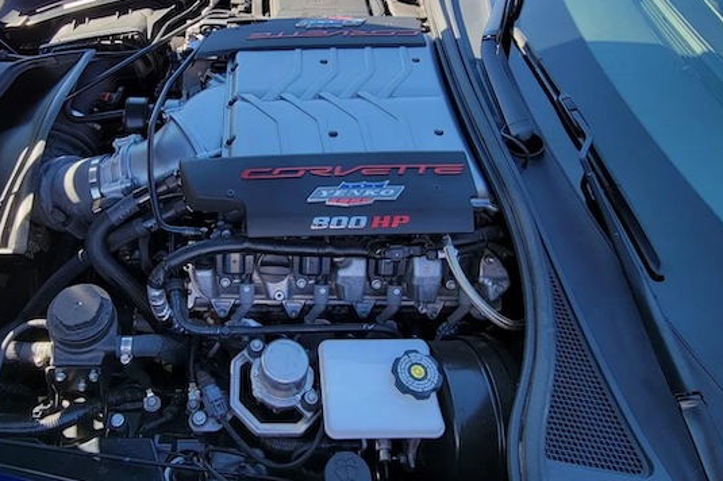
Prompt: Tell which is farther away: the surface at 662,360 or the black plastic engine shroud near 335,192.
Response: black plastic engine shroud near 335,192

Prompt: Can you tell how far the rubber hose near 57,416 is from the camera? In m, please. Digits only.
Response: 1.34

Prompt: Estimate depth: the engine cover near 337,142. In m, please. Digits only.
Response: 1.47

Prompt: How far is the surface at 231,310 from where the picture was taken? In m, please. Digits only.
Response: 1.49

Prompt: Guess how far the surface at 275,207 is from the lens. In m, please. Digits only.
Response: 1.38

